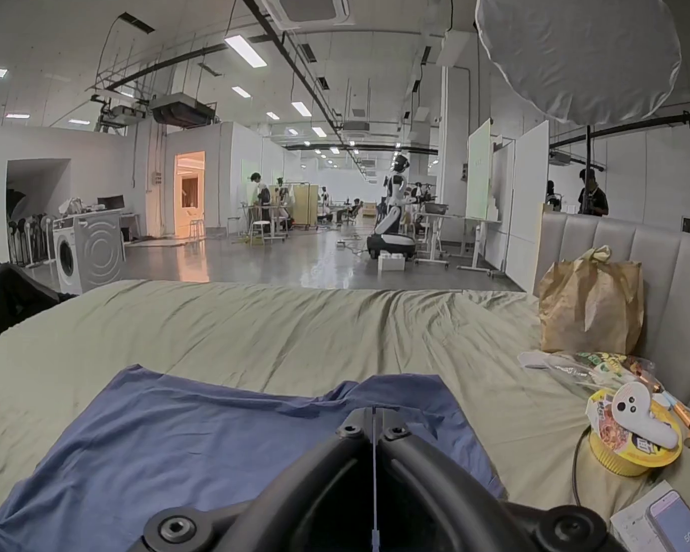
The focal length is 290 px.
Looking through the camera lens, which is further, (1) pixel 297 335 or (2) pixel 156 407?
(1) pixel 297 335

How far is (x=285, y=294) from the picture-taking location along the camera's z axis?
995mm

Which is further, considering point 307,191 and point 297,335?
point 307,191

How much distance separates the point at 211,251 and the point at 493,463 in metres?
5.553

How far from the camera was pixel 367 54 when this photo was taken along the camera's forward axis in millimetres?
5468

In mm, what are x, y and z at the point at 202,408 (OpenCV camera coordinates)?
(-239, 211, 399)

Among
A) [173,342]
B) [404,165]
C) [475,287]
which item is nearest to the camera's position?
[173,342]

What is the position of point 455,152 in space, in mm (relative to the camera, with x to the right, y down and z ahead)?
(2251, -2609, 5303)

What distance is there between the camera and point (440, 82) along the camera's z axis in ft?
18.260

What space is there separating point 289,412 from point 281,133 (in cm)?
815.0

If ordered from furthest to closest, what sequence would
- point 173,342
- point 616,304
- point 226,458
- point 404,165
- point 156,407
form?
point 404,165
point 173,342
point 616,304
point 156,407
point 226,458

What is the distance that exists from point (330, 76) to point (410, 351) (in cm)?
783.5

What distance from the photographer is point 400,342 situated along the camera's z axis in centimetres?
64.9

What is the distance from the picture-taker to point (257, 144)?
6.968m

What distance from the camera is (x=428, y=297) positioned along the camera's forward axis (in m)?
0.970

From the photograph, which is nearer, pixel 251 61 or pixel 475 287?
pixel 475 287

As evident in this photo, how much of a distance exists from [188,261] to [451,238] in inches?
186.40

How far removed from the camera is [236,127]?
20.692 ft

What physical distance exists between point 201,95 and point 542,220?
797.4cm

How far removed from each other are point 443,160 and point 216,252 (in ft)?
15.822

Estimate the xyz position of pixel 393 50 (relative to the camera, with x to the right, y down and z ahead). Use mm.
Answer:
(946, -5222, 5194)

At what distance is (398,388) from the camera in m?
0.414

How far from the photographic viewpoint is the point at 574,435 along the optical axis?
30.0 cm
